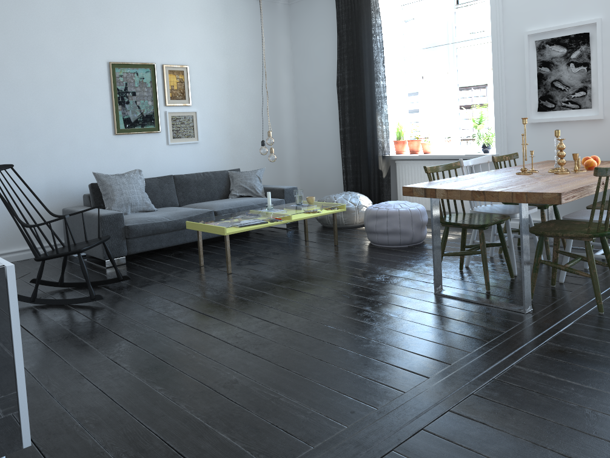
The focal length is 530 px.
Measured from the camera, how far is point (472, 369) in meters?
2.48

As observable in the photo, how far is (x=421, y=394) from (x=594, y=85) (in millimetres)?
3783

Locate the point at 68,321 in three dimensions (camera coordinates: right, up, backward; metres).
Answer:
(-1.50, -0.58, -3.48)

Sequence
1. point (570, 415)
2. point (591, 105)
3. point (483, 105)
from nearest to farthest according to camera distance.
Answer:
point (570, 415)
point (591, 105)
point (483, 105)

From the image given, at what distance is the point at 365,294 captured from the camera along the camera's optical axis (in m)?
3.66

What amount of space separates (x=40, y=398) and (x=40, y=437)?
1.14 feet

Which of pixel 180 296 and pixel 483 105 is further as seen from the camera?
pixel 483 105

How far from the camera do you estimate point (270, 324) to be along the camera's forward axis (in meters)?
3.21

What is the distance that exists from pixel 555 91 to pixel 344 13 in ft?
9.26

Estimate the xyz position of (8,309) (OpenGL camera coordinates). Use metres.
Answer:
(-0.96, -0.26, -1.77)

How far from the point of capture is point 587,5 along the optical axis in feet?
15.1

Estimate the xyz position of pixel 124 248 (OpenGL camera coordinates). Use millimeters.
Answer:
(-1661, -173, -4949)

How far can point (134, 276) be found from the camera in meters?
4.50

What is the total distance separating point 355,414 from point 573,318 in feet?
5.09

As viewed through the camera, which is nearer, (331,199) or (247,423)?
(247,423)

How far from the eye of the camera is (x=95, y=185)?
5.49m

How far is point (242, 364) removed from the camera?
269 centimetres

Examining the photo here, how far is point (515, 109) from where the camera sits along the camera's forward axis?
5288 mm

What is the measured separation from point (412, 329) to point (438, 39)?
448 cm

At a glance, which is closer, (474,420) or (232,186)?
(474,420)

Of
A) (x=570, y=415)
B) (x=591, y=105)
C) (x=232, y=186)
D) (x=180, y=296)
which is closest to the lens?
(x=570, y=415)

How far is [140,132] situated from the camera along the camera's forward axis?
20.0 feet

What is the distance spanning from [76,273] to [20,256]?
1.08 metres
